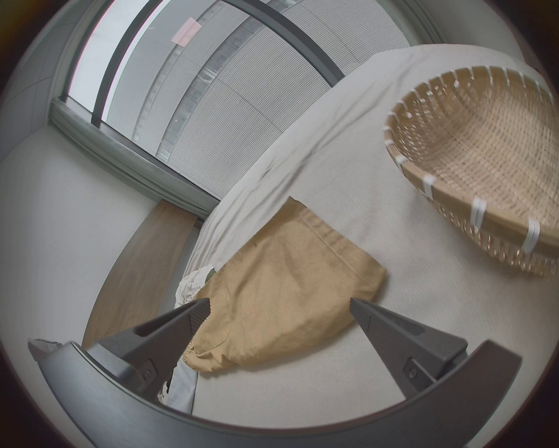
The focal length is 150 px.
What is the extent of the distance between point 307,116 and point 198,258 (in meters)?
0.985

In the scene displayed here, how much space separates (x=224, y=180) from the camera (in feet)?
4.119

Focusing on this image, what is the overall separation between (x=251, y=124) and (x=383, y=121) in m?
1.010

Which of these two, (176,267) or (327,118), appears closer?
(327,118)

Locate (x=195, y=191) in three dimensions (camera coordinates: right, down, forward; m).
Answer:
(-0.735, -0.287, 1.207)

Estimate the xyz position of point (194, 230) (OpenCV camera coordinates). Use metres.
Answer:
(-0.792, 0.057, 1.311)

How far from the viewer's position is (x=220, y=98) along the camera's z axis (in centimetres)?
84.4

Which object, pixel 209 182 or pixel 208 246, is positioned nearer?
pixel 208 246

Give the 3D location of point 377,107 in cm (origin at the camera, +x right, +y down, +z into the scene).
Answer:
(24.1, -28.3, 26.5)

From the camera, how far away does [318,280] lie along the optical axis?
0.580 ft

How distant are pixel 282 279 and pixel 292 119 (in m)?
1.131

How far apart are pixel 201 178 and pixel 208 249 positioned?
81.4cm

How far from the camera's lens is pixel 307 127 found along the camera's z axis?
0.578m

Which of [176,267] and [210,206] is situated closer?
[176,267]

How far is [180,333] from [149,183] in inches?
59.40

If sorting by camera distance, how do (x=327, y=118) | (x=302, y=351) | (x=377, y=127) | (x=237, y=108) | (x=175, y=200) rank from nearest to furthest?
(x=302, y=351) → (x=377, y=127) → (x=327, y=118) → (x=237, y=108) → (x=175, y=200)

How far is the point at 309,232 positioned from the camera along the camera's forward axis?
240mm

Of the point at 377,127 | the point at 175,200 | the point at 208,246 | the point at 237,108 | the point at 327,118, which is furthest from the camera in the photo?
the point at 175,200

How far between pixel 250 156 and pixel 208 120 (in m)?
0.432

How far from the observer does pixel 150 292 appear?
73.1cm

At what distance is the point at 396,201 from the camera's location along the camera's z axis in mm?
154

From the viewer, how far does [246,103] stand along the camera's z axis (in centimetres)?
88.6

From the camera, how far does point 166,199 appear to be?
1.169m
